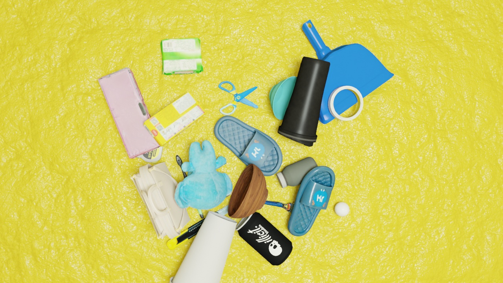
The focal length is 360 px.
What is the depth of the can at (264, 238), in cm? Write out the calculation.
Edges: (242, 218), (286, 258)
Real size across the line of sight: about 16.0 cm
Size in the image = sqrt((286 - 242)^2 + (258 - 218)^2) = 59 px
Depth = focal length * real size / size in the image = 360 * 16.0 / 59 = 97.6 cm
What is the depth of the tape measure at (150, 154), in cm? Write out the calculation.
Edges: (137, 157), (162, 146)
Real size across the line of sight: about 7.4 cm
Size in the image = sqrt((162 - 137)^2 + (157 - 146)^2) = 27 px
Depth = focal length * real size / size in the image = 360 * 7.4 / 27 = 98.7 cm
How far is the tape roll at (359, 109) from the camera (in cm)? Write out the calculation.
Edges: (327, 103), (363, 103)
Real size across the line of sight: about 9.7 cm
Size in the image = 363 - 327 = 36 px
Depth = focal length * real size / size in the image = 360 * 9.7 / 36 = 97.0 cm
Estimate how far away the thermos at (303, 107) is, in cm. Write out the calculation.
Edges: (323, 60), (295, 141)
Real size across the line of sight: about 22.3 cm
Size in the image = sqrt((323 - 295)^2 + (141 - 60)^2) = 86 px
Depth = focal length * real size / size in the image = 360 * 22.3 / 86 = 93.3 cm
